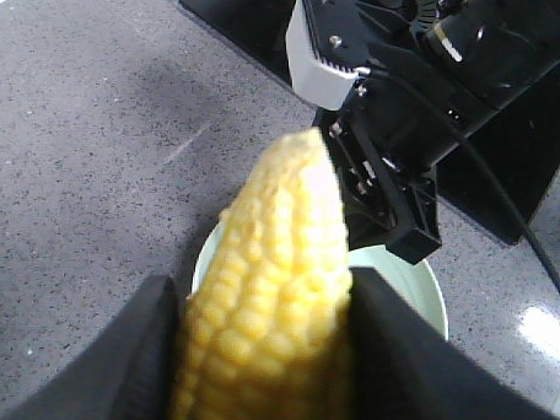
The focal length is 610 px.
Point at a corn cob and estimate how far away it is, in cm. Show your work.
Position in the image: (260, 412)
Opposite edges: (188, 304), (348, 304)
Size in pixels = 348 − 188 = 160 px
Real size ≈ 2.8 cm
Depth = focal length × real size ÷ size in pixels = 610 × 2.8 ÷ 160 = 10.7 cm
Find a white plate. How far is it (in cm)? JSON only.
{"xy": [415, 284], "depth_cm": 49.1}
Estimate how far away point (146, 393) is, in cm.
8.6
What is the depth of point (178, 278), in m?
0.47
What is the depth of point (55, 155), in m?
0.51
